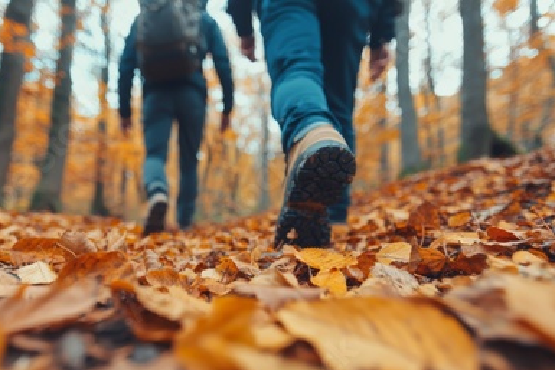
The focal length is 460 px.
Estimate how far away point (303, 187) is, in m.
1.033
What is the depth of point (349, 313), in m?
0.578
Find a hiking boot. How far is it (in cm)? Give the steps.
Pixel: (313, 187)
Edges: (296, 244), (332, 127)
Apparent size = √((332 − 296)² + (244 − 127)²) = 122 px
True size ≈ 27.0 cm
Depth = focal length × true size ÷ apparent size = 460 × 27.0 ÷ 122 = 101.8 cm
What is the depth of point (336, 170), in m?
1.001
